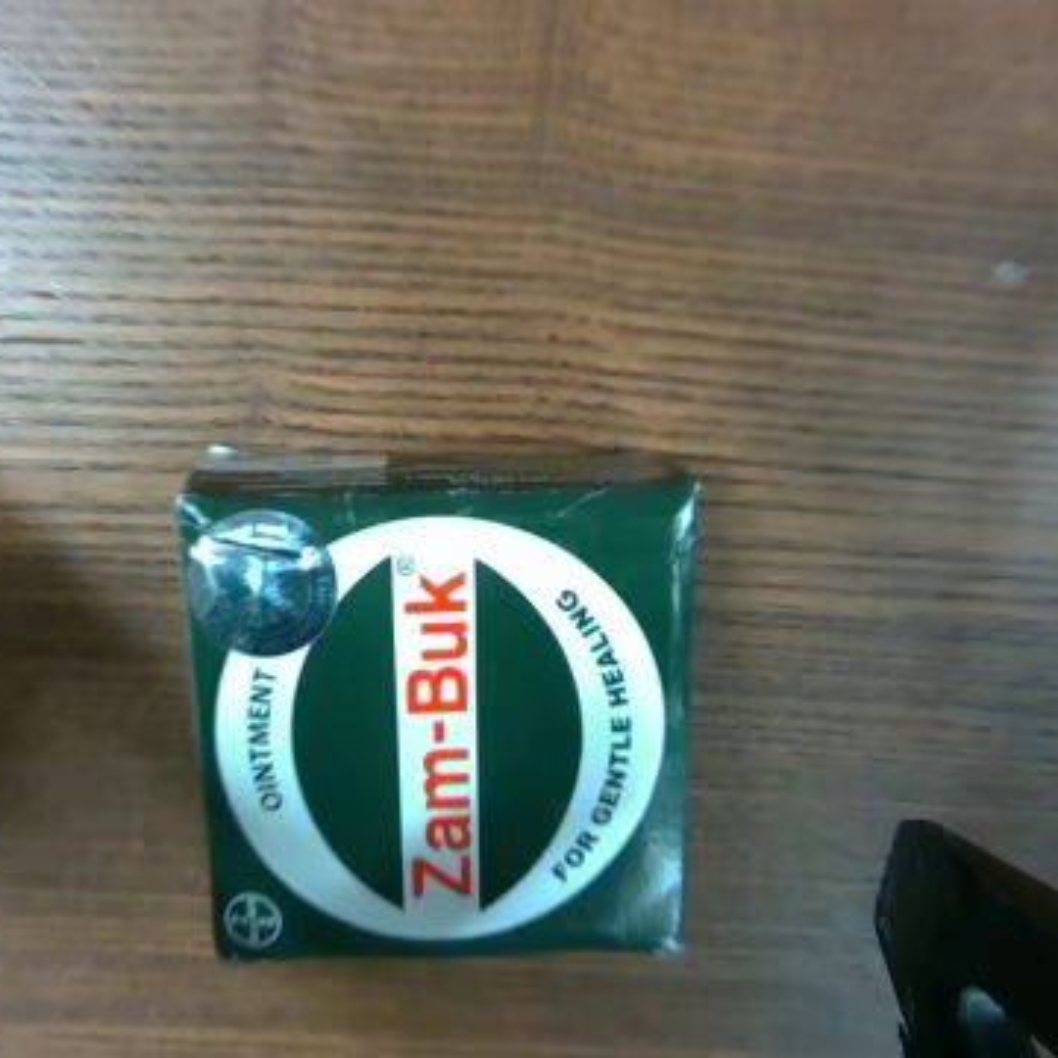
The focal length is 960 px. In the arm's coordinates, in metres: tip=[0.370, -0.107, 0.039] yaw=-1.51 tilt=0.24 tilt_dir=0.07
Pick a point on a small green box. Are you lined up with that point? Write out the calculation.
Small green box: pixel (442, 603)
Where the gripper would land: (421, 763)
Error right in the picture ≈ 0.002 m
Error up in the picture ≈ 0.021 m
Picture right, in the arm's axes = (cos(yaw), sin(yaw)) = (cos(-1.51), sin(-1.51)) = (0.061, -0.998)
Picture up, in the arm's axes = (-sin(yaw), cos(yaw)) = (0.998, 0.061)
Move = error right × picture right + error up × picture up = 0.002 × (0.061, -0.998) + 0.021 × (0.998, 0.061) = (0.021, -0.001) m
New position = tip + move = (0.370, -0.107) + (0.021, -0.001) = (0.391, -0.108) m
Distance to move = √(0.021² + (-0.001)²) = 0.021 m
Lined up (within 0.02 m)? 0.021 ≥ 0.02, so no
